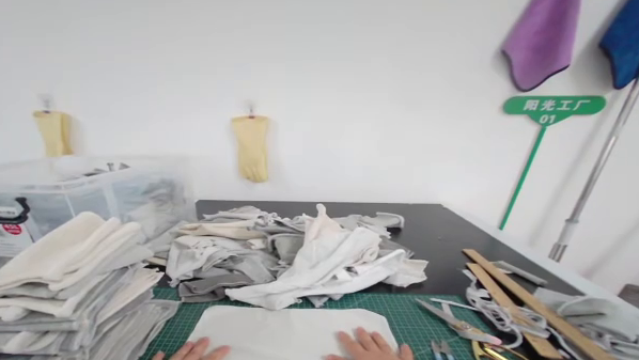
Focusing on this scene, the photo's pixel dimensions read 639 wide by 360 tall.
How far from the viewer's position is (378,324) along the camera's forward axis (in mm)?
477

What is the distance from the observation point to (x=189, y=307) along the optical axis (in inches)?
19.65

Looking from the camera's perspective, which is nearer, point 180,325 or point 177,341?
point 177,341

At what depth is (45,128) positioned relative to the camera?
1.219 metres

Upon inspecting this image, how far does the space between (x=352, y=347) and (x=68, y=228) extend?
0.458 metres

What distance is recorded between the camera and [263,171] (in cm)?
126.0

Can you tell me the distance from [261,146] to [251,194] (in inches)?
11.00

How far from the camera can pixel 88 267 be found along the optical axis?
1.047 ft

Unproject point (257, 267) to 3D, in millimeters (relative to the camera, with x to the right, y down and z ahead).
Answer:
(-127, 236, 634)

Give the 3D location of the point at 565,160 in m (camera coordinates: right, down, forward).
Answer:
(0.880, -0.071, 1.368)

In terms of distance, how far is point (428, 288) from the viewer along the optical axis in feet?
2.115

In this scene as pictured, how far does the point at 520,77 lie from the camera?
4.169 feet

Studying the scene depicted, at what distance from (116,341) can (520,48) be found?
1433 millimetres

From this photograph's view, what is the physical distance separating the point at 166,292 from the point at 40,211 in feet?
1.017

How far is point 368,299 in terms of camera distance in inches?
22.38

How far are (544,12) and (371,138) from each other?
60.9 centimetres

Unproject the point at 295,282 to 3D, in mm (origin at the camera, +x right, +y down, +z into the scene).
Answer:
(-40, 232, 528)

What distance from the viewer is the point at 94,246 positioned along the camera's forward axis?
35.9 centimetres

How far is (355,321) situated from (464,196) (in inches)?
40.09
